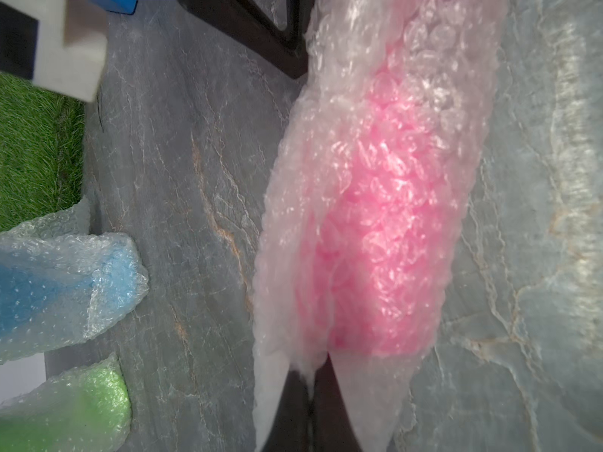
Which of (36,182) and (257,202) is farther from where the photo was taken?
(36,182)

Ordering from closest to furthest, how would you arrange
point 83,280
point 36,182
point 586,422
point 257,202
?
point 586,422 → point 257,202 → point 83,280 → point 36,182

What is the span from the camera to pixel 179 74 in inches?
9.79

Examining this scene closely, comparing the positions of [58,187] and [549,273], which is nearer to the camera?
[549,273]

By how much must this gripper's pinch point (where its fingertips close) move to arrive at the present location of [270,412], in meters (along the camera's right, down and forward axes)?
(-0.016, 0.028, 0.018)

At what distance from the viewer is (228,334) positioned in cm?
23.2

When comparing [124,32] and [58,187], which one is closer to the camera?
[124,32]

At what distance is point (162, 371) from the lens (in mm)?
281

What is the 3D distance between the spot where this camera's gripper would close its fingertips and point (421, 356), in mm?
95

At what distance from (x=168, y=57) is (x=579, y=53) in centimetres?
31.1

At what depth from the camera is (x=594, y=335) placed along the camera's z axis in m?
0.119

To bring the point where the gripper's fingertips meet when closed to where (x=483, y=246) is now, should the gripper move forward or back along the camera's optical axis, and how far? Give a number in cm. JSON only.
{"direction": "forward", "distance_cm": 4.3}

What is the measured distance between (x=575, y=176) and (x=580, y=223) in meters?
0.021

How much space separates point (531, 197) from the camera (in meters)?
0.128

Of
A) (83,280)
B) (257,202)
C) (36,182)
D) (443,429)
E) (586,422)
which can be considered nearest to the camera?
(586,422)

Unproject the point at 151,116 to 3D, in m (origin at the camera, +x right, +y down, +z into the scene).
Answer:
(-0.160, -0.110, 0.273)

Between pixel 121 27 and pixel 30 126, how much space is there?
0.550ft

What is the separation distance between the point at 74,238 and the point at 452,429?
0.355 m

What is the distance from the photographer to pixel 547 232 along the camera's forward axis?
0.412ft

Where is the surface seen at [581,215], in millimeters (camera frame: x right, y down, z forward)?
(135, -5, 119)

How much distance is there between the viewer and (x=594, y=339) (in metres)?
0.119

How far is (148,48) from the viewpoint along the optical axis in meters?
0.270

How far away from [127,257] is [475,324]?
0.321m

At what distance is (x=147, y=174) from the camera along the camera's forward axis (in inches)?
11.01

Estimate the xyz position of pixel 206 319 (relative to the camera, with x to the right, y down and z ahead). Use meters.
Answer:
(-0.091, 0.084, 0.245)

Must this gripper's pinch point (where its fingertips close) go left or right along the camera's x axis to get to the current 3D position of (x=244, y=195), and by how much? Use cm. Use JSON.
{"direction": "left", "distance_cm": 5.0}

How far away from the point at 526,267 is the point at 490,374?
0.194 feet
